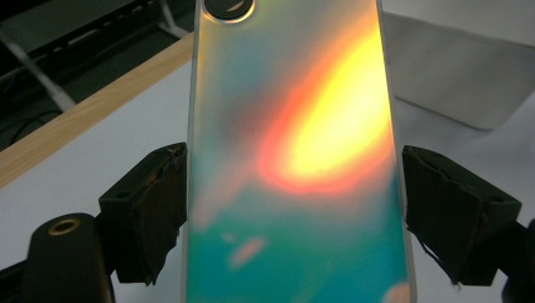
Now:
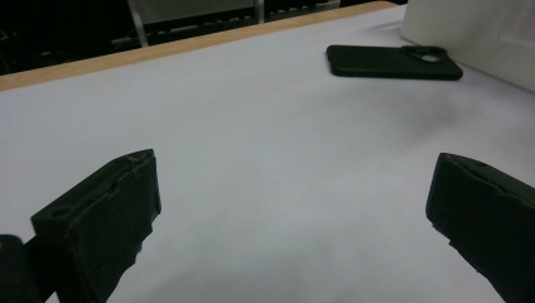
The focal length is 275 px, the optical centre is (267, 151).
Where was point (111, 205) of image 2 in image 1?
on the gripper
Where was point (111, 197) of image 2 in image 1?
on the gripper
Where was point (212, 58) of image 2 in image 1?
[73, 165]
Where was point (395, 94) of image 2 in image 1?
hidden
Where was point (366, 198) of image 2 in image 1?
out of view
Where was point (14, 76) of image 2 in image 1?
out of view
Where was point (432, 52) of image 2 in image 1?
hidden
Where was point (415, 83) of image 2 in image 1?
hidden
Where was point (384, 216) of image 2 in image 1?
out of view
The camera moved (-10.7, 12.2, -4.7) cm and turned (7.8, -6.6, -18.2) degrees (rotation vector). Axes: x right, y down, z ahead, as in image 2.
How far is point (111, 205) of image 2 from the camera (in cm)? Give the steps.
Same point in image 1: it moves with the camera, so can't triangulate
Depth by eye ≈ 6.5 cm
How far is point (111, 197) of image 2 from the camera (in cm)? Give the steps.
Same point in image 1: it moves with the camera, so can't triangulate
Depth by eye ≈ 6.5 cm
